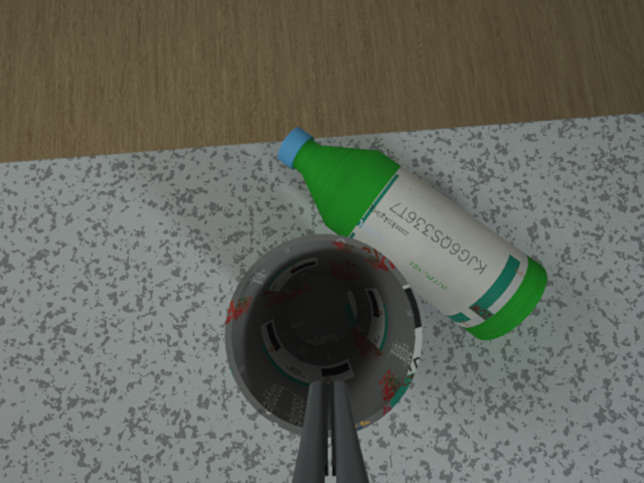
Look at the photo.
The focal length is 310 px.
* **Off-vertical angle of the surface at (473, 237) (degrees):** 71°
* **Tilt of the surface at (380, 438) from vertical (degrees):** 90°
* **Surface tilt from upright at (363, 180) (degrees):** 88°
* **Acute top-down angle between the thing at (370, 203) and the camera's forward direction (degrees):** 54°
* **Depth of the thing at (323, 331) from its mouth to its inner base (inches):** 4.9 inches
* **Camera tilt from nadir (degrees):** 8°
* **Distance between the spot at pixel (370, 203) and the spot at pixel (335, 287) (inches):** 3.5 inches
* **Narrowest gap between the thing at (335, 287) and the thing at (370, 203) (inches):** 0.7 inches
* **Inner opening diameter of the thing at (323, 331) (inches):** 3.2 inches
